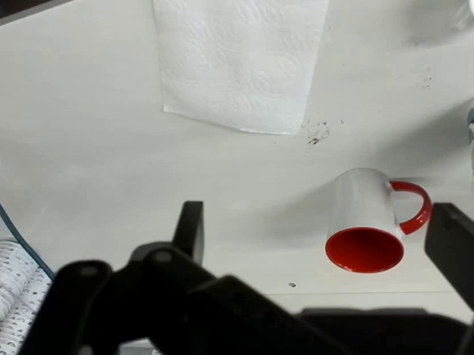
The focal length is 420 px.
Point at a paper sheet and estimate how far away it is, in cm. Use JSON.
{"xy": [241, 53], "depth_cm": 46.0}
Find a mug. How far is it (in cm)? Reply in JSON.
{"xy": [360, 206], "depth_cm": 48.8}
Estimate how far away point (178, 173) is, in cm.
61.4
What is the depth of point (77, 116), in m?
0.571
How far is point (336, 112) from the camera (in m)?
0.490
